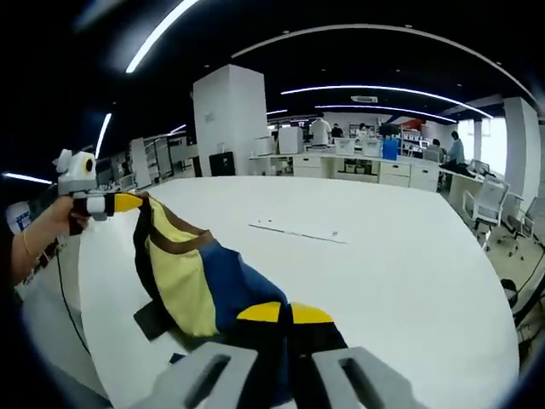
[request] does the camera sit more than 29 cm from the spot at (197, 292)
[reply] no
